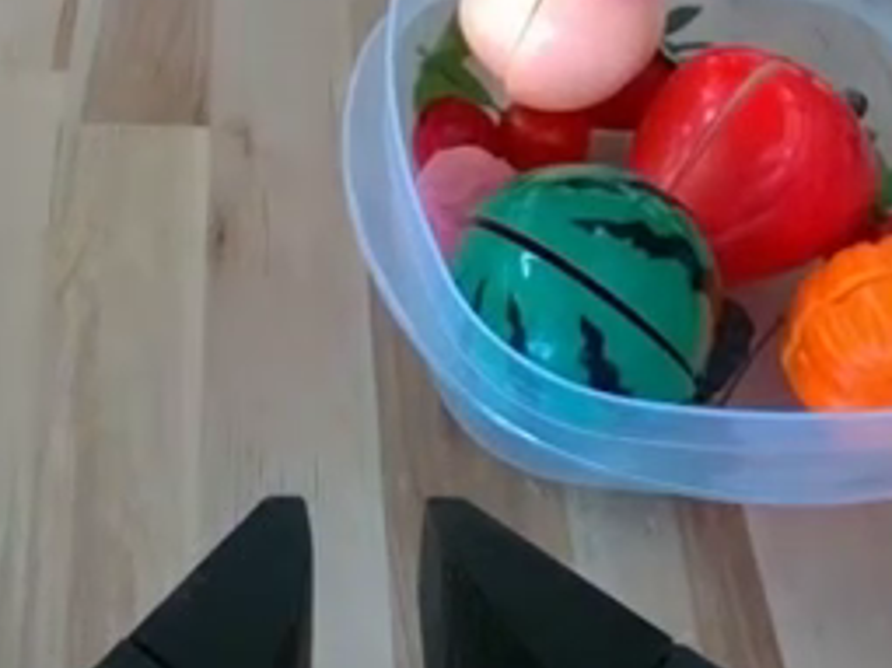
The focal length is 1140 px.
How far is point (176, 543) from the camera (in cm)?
25.9
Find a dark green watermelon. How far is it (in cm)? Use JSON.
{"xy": [589, 288], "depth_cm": 23.7}
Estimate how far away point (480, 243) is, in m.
0.25
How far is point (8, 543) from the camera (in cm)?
25.7
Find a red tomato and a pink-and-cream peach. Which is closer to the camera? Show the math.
Red tomato: pixel (753, 152), depth ≈ 25.3 cm
Pink-and-cream peach: pixel (561, 8), depth ≈ 28.5 cm
Depths: 25.3 < 28.5
Closer to the camera: red tomato
